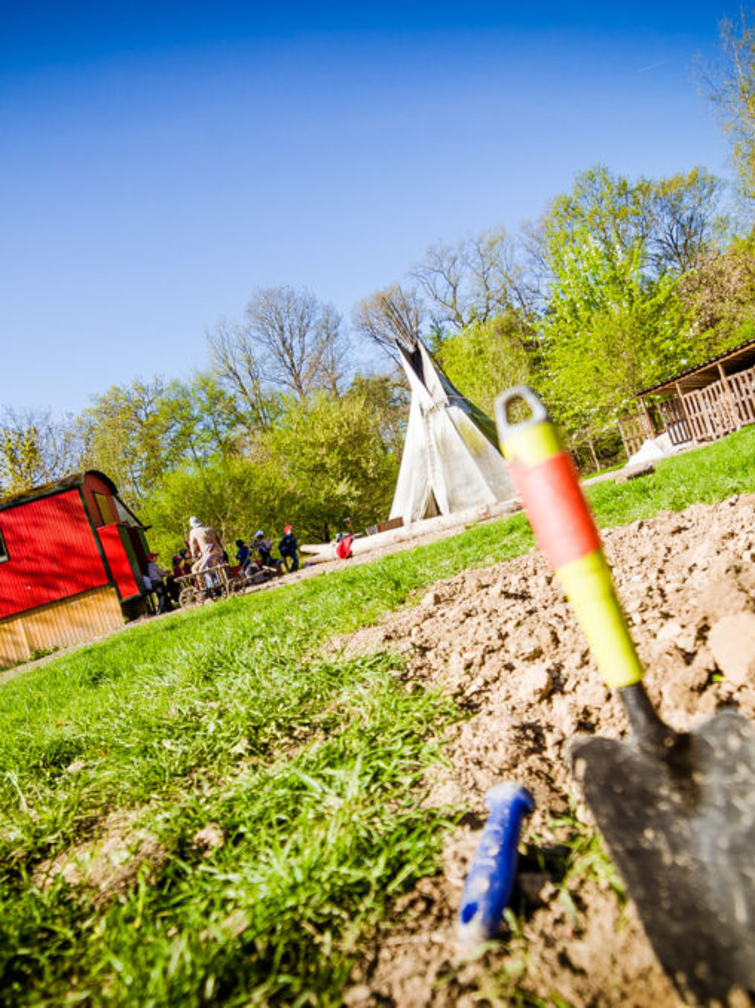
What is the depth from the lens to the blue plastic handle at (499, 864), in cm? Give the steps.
Edges: (513, 782), (474, 946)
Actual span parallel to the image plane ≈ 37.4 cm
Span in pixels = √((513 - 474)² + (946 - 782)²) = 169 px
Focal length ≈ 560 px
Depth = focal length × actual span / span in pixels = 560 × 37.4 / 169 = 123.9 cm
